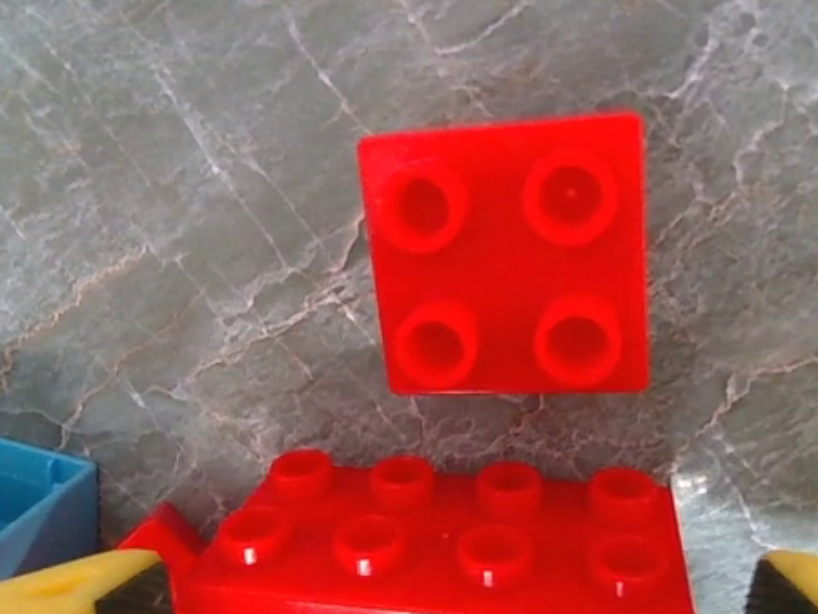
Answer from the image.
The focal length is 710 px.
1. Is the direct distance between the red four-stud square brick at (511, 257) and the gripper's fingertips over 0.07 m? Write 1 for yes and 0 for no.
0
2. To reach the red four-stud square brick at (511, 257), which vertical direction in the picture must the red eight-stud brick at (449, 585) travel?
up
